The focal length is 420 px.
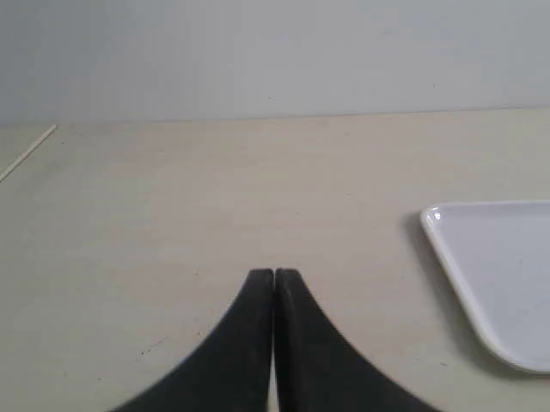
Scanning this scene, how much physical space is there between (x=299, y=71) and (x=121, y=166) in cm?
28.9

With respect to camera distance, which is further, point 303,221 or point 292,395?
point 303,221

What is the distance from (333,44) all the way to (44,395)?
0.53 metres

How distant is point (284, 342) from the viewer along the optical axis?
0.282ft

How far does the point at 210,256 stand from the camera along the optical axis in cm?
40.6

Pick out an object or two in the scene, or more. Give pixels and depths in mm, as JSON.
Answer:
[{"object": "tray", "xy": [498, 275], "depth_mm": 364}]

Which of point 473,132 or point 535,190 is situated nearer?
point 535,190

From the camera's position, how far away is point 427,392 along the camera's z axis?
0.28 metres

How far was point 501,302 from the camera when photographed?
338 mm

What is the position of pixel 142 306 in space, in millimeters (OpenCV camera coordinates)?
(-110, 101, 358)

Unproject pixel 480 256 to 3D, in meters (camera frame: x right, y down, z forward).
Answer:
(0.187, 0.063, 0.386)

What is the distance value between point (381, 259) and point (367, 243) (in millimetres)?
25

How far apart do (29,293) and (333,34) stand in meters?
0.48

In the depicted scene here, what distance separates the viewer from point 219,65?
626 mm

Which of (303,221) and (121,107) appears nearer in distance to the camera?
(303,221)

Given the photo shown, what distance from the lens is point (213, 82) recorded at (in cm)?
64.2

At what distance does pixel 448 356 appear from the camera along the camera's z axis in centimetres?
30.2

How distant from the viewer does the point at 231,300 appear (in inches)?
14.07
